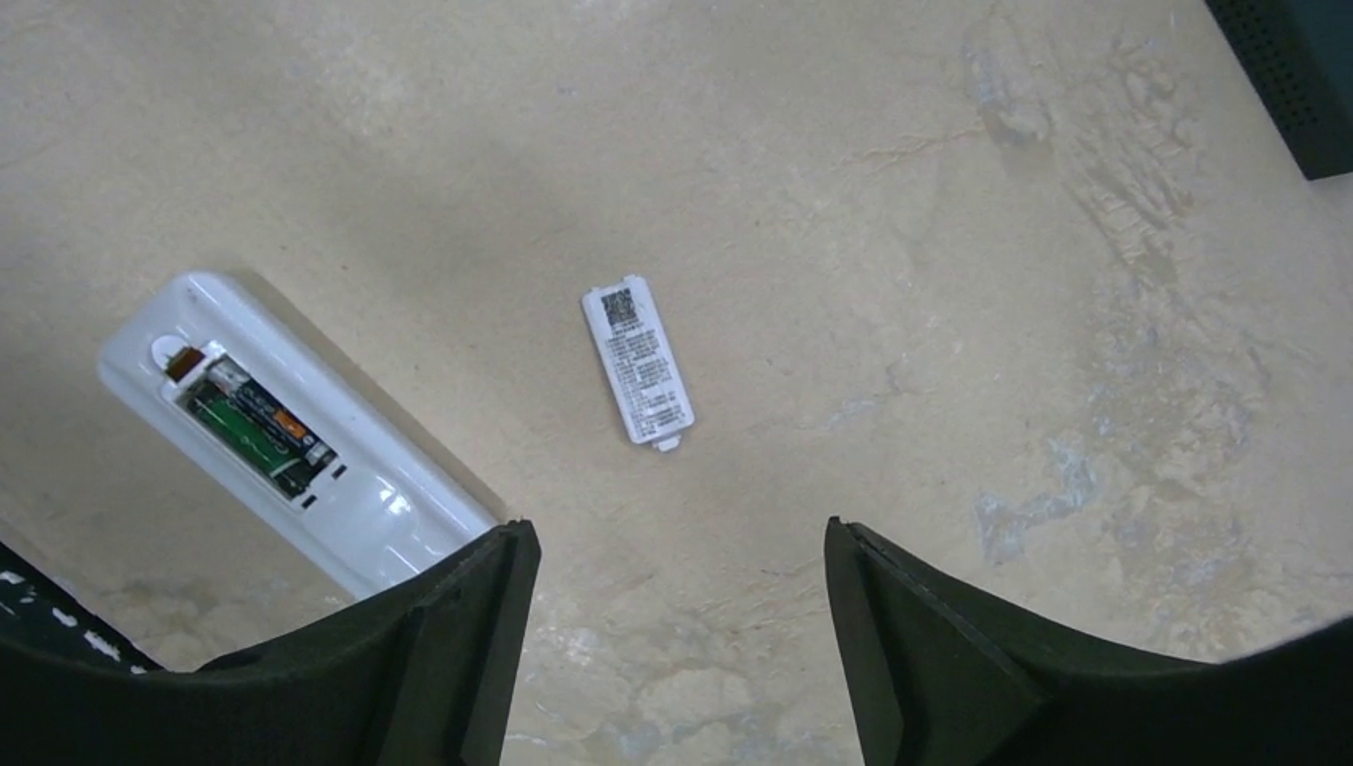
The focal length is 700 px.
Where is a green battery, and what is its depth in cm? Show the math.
Position in the image: (260, 450)
Opposite edges: (192, 391), (307, 487)
Span in the image = √((307 - 192)² + (487 - 391)²) = 150 px
Actual span ≈ 4.4 cm
Distance from the camera = focal length × actual span / span in the image = 700 × 4.4 / 150 = 20.5 cm
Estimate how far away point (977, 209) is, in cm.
26.2
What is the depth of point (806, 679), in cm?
27.1
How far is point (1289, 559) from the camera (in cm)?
29.9
